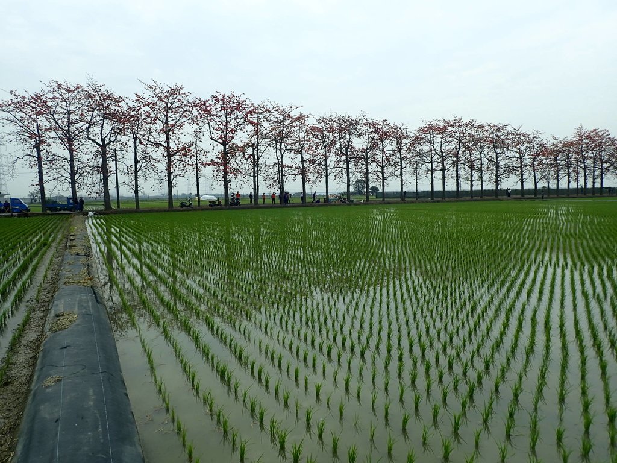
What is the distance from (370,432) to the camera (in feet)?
8.25

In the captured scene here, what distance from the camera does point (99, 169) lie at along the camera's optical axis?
94.7ft

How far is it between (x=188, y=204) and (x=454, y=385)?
30916mm

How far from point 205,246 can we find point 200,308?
5768 millimetres

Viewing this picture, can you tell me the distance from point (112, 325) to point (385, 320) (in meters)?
3.40

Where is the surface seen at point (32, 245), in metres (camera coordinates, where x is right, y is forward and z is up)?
(-8.00, 10.74, -0.39)

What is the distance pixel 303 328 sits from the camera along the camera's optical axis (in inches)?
175

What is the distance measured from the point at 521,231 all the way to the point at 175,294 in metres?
11.8

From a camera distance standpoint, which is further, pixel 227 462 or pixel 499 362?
pixel 499 362

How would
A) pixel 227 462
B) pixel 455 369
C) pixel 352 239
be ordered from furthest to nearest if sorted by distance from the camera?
pixel 352 239 → pixel 455 369 → pixel 227 462

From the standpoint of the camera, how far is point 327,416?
2.70 metres

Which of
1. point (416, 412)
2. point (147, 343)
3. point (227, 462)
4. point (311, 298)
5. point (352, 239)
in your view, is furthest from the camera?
point (352, 239)

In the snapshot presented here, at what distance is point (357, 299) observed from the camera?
5.57 metres

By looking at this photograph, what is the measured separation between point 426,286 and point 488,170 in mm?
48766

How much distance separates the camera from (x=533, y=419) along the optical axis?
8.32 feet

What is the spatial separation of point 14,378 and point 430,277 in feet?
19.6

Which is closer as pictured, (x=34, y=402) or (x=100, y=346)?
(x=34, y=402)

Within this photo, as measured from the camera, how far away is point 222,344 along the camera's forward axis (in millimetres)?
4043

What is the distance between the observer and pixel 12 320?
4586mm

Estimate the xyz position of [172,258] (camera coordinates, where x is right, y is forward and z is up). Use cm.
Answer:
(-327, 890, -64)

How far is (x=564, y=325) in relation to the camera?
4.33 meters

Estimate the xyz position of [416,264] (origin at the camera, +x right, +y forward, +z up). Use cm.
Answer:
(230, 789, -70)

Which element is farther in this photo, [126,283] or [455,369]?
[126,283]
